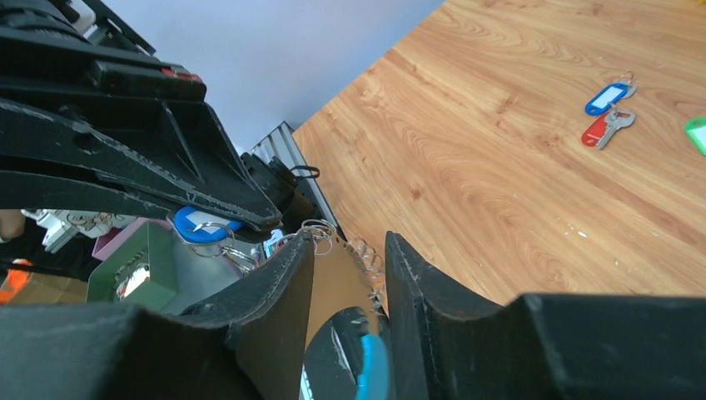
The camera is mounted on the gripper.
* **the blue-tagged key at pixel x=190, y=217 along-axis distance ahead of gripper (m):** 0.008
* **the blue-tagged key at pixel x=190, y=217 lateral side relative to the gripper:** left
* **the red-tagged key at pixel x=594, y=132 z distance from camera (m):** 0.387
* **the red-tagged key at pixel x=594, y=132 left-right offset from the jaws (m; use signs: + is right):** +0.273
